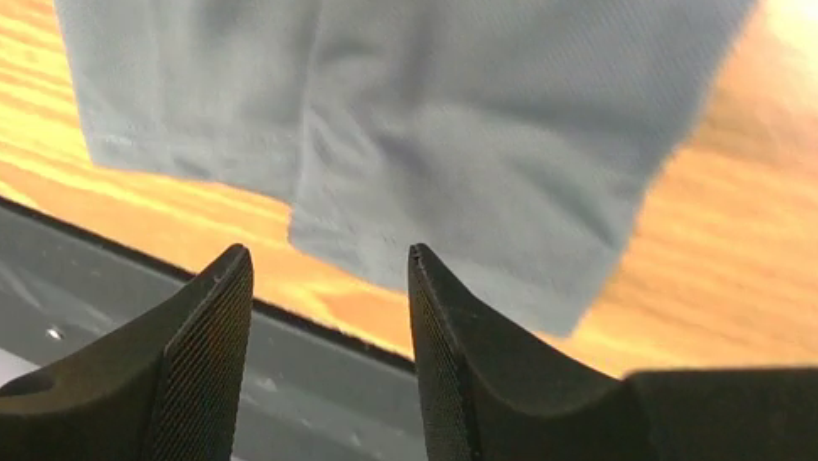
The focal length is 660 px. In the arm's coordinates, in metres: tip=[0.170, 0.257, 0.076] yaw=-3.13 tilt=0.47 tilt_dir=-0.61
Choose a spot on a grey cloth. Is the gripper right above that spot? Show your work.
Grey cloth: at (429, 4)
Where the gripper would land: (415, 122)
Gap right in the picture ≈ 0.002 m
Gap up in the picture ≈ 0.037 m
Picture right, in the arm's axes = (cos(yaw), sin(yaw)) = (cos(-3.13), sin(-3.13)) = (-1.000, -0.012)
Picture up, in the arm's axes = (-sin(yaw), cos(yaw)) = (0.012, -1.000)
Move = gap right · picture right + gap up · picture up = 0.002 · (-1.000, -0.012) + 0.037 · (0.012, -1.000) = (-0.002, -0.037) m
Goal = tip + move = (0.170, 0.257) + (-0.002, -0.037) = (0.168, 0.220) m
Distance to move = √((-0.002)² + (-0.037)²) = 0.037 m
Lined up (within 0.02 m)? 0.037 ≥ 0.02, so no
